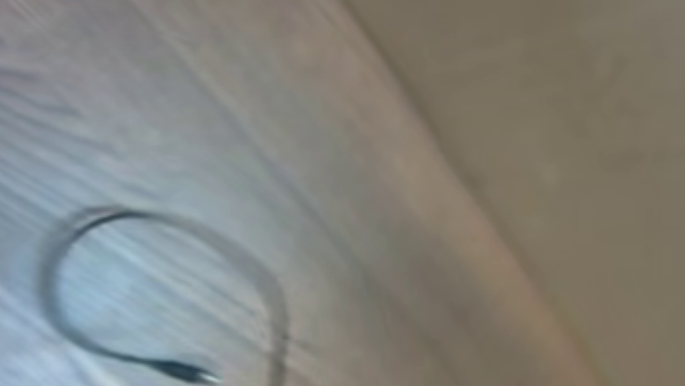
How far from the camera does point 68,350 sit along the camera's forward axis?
0.47m

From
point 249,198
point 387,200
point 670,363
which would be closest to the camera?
point 249,198

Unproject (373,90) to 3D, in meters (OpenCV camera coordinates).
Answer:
(0.033, -0.099, 0.632)

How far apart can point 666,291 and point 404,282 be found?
27.8 centimetres

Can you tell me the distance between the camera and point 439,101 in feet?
2.09

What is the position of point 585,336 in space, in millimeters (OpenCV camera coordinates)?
(315, 186, 771)

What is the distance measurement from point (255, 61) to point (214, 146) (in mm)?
84

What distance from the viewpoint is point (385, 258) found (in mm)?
623

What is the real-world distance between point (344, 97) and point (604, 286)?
0.36 meters

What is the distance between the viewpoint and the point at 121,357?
0.49 m

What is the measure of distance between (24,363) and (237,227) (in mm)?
179

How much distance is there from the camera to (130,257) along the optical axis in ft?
1.63

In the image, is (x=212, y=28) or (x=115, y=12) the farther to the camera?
(x=212, y=28)

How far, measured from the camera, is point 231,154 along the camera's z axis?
54.7 centimetres

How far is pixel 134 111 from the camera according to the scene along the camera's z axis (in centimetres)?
50.8

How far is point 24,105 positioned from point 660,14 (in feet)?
1.45

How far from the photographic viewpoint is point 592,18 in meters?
0.46

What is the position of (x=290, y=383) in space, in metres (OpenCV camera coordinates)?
(-0.045, 0.168, 0.558)

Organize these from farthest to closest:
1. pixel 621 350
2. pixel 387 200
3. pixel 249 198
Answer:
pixel 621 350 → pixel 387 200 → pixel 249 198

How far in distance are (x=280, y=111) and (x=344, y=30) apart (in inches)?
4.30

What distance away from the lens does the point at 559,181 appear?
23.86 inches

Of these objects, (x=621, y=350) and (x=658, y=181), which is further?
(x=621, y=350)
